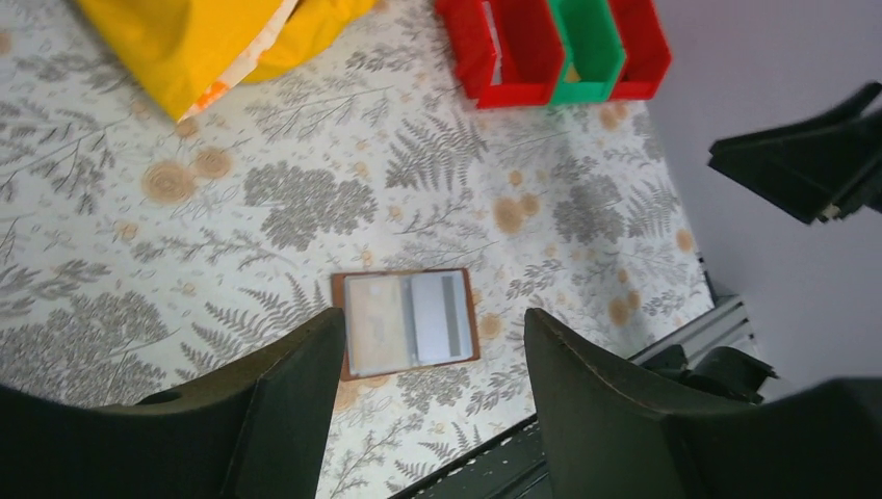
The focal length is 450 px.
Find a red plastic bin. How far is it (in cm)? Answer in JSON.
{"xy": [530, 46], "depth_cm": 59.0}
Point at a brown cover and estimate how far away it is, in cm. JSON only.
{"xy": [338, 286], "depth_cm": 43.5}
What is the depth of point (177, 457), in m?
0.055
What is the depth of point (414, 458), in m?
0.444
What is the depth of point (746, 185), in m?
0.330
